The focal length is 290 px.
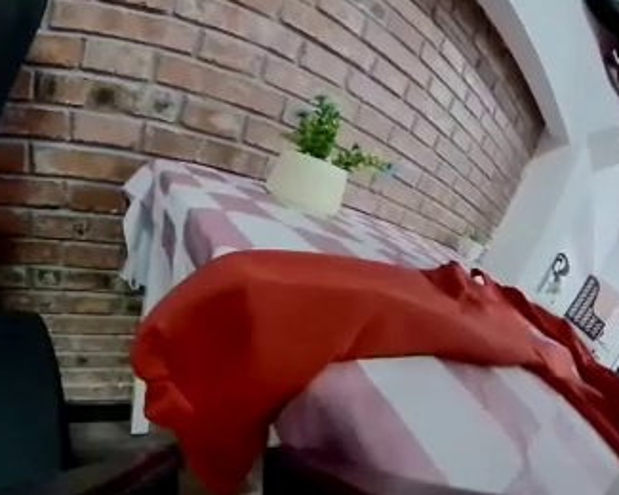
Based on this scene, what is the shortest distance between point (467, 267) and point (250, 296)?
0.83 metres

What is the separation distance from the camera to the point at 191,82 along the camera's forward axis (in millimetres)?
449

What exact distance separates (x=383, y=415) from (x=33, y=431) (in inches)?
7.77

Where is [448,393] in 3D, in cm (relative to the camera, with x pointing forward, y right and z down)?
(13.0, 7.1, 6.6)

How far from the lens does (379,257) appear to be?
1.136 feet

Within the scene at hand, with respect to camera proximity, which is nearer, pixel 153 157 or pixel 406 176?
pixel 153 157

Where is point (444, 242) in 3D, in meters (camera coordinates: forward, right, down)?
(1.106, 0.505, -0.030)

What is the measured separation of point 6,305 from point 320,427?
646 millimetres

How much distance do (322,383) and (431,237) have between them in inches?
40.66

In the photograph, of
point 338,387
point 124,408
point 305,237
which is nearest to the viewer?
point 338,387

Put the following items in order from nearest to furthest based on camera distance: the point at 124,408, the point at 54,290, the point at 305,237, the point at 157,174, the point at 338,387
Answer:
the point at 338,387 < the point at 305,237 < the point at 157,174 < the point at 54,290 < the point at 124,408

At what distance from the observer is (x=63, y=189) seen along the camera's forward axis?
380 mm

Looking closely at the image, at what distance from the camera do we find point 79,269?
0.44 metres

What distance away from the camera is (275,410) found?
0.10 meters

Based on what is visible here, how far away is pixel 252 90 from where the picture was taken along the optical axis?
1.690 ft

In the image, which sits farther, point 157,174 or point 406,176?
point 406,176

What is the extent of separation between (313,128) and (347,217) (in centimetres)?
18.3

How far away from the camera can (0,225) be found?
32.2cm

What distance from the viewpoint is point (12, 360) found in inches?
5.03

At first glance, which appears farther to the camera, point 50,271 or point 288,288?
point 50,271

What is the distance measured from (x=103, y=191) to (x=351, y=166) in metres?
0.42

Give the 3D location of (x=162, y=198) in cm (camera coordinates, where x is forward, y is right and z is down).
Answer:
(32.0, -17.1, -6.5)

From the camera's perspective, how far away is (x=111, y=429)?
0.64 metres
